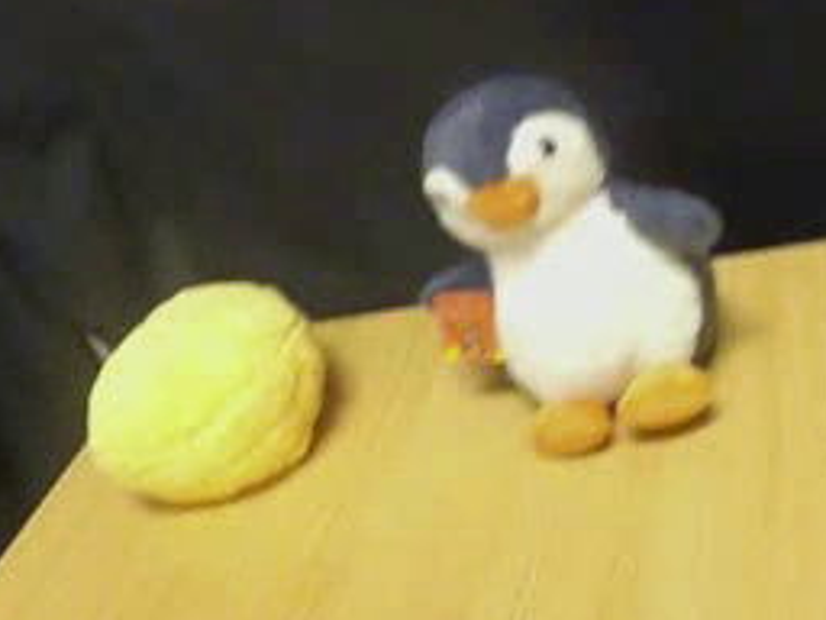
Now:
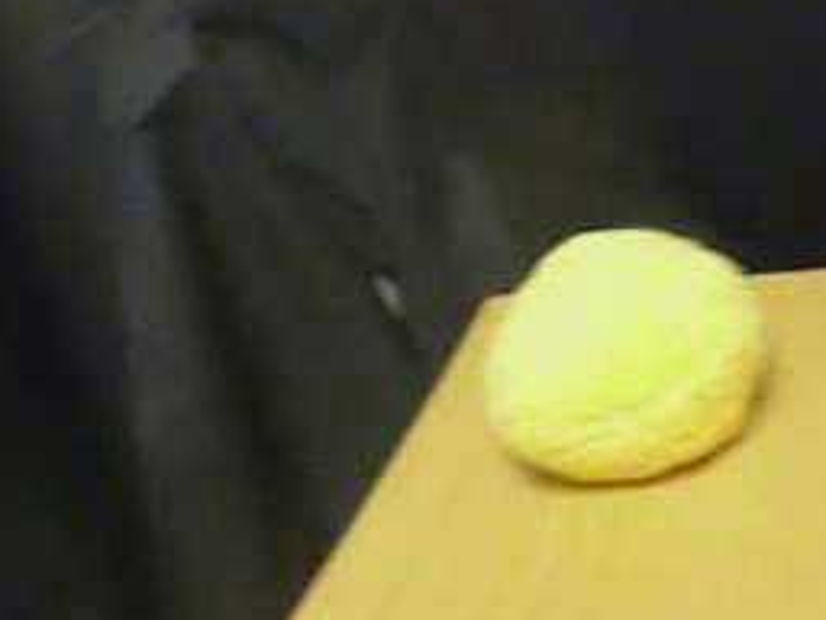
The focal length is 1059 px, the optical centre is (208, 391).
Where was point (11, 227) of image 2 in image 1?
out of view
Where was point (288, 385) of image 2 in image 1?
[9, 431]
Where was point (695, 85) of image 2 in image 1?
[320, 146]
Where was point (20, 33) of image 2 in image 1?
out of view
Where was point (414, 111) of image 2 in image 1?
[100, 183]
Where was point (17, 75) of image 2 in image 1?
out of view
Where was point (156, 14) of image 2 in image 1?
out of view
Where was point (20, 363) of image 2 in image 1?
out of view
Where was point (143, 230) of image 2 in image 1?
out of view
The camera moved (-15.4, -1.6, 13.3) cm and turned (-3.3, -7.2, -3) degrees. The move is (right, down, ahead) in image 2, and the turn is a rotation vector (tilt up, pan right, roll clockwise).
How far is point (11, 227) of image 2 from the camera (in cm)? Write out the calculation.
Match in image 1: out of view, so can't triangulate
Depth by eye ≈ 92.5 cm
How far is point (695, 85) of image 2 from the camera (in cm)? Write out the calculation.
Match in image 1: (320, 146)
Lens distortion: too large to triangulate
Depth by eye ≈ 72.6 cm
